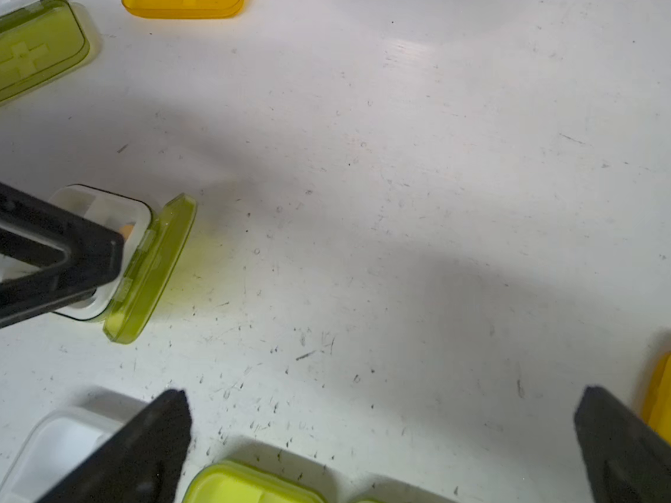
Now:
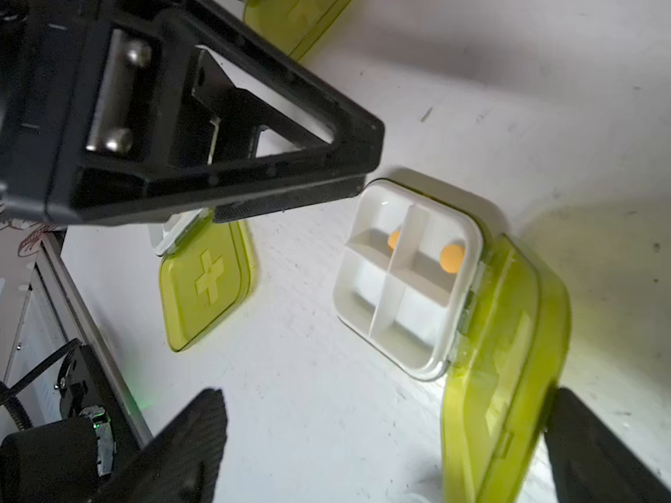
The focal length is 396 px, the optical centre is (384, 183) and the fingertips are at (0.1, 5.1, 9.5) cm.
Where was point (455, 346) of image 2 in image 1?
[120, 287]
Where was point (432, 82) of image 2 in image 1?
[129, 129]
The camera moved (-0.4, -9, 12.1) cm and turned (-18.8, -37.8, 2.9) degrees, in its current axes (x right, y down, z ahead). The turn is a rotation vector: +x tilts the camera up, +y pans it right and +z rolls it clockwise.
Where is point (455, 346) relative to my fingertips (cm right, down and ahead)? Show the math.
In image 1: (120, 287)
Lens distortion: small
Corrected for the turn = (120, 287) rotated by (18.8, 37.8, -2.9) degrees = (418, 149)
Disparity in y = 149 - 346 = -197 px
Pixels from centre = 149 - 183 = -34 px
Depth = (focal length * move down - pixels from centre * move ahead) / disparity = (396 * (-9) - (-34) * 12.1) / (-197) = (-3564 - (-411.4)) / (-197) = -3152.6 / (-197) = 16.0 cm
Right of the camera ~ 2.9 cm
Down from the camera ~ 6.2 cm
From the fingertips = (right, down, depth) - fingertips = (2.9, 6.2, 16.0) - (0.1, 5.1, 9.5) = (2.8, 1.1, 6.5) cm
Between the fingers? no
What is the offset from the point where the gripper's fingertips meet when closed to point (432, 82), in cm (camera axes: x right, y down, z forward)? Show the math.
In image 1: (129, 129)
Lens distortion: small
Corrected for the turn = (129, 129) rotated by (18.8, 37.8, -2.9) degrees = (407, 9)
Disparity in y = 9 - 82 = -73 px
Pixels from centre = 9 - 183 = -174 px
Depth = (focal length * move down - pixels from centre * move ahead) / disparity = (396 * (-9) - (-174) * 12.1) / (-73) = (-3564 - (-2105.4)) / (-73) = -1458.6 / (-73) = 20.0 cm
Right of the camera ~ 2.4 cm
Down from the camera ~ -4.7 cm
From the fingertips = (right, down, depth) - fingertips = (2.4, -4.7, 20.0) - (0.1, 5.1, 9.5) = (2.3, -9.8, 10.5) cm
Between the fingers? no
